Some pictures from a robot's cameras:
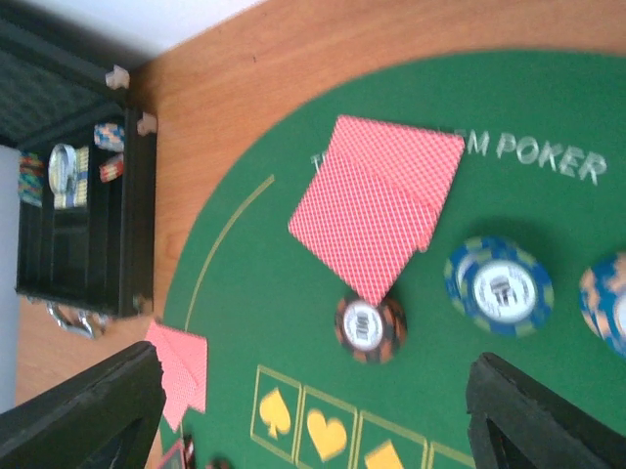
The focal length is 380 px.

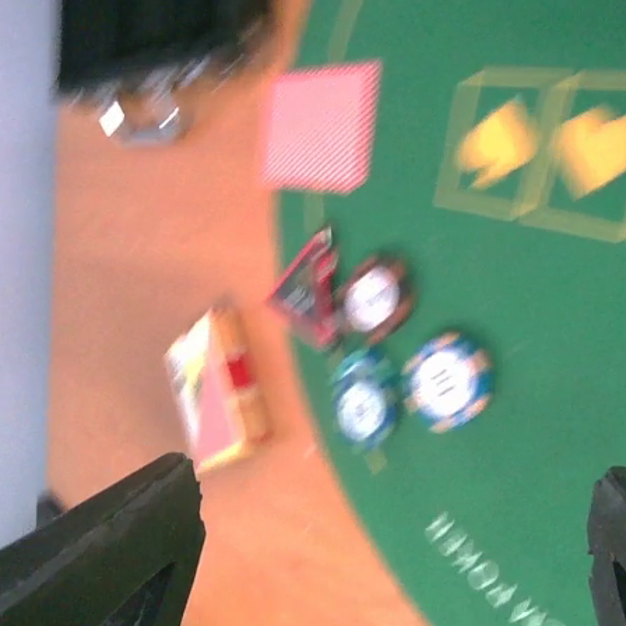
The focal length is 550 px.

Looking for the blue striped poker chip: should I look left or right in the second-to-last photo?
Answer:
right
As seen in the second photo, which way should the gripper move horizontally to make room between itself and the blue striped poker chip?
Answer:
left
